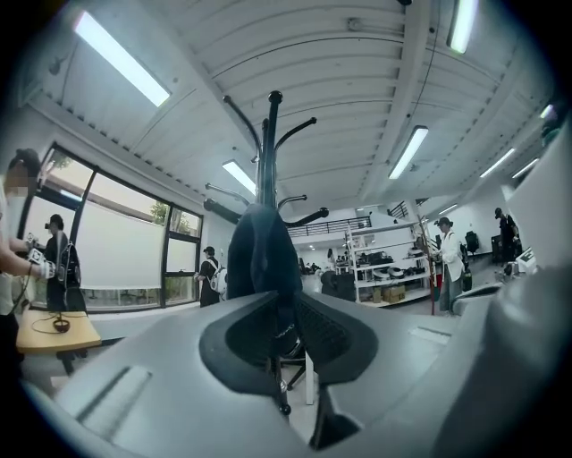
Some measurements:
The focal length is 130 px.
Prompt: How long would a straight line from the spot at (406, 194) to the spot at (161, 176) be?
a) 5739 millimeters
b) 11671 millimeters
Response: a)

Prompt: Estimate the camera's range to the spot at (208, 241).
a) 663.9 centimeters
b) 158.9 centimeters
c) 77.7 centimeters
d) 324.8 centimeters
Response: d)

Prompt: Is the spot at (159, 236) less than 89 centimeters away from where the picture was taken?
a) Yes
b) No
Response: b)

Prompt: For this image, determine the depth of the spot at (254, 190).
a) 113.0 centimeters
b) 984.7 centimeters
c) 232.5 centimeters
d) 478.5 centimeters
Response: c)

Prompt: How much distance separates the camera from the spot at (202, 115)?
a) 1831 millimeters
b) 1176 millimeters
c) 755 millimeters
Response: b)

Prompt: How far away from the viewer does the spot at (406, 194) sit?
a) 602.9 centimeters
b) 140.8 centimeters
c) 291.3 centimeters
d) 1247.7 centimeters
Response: c)

